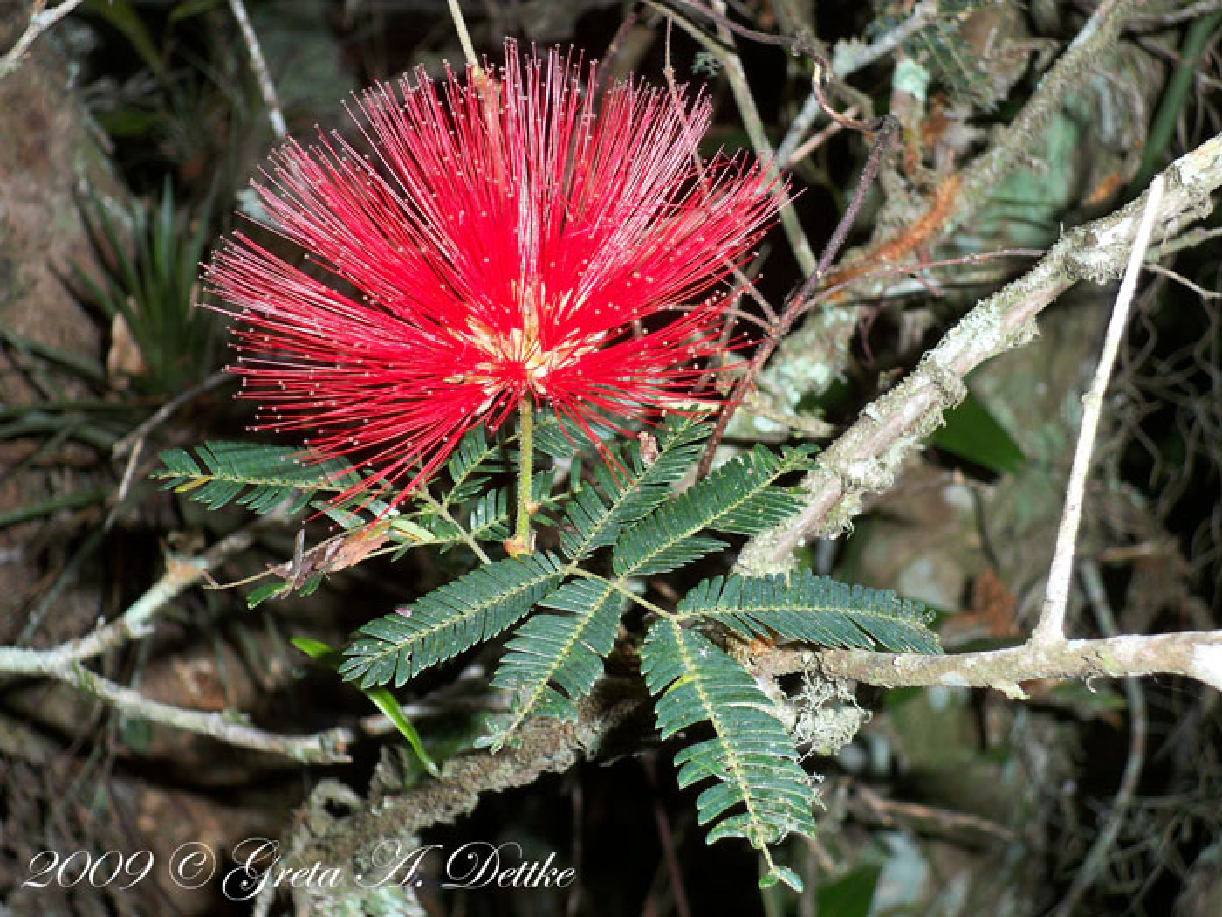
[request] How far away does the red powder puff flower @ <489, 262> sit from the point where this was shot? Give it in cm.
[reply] 16.9 cm, roughly.
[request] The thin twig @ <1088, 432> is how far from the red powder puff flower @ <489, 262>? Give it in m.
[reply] Just about 0.074 m.
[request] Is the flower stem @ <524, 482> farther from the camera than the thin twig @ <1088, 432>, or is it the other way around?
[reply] The flower stem is the farther one.
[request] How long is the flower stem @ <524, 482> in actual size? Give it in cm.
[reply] Somewhere around 2.1 cm.
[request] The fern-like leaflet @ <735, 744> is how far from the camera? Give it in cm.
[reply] Maybe 14.4 cm.
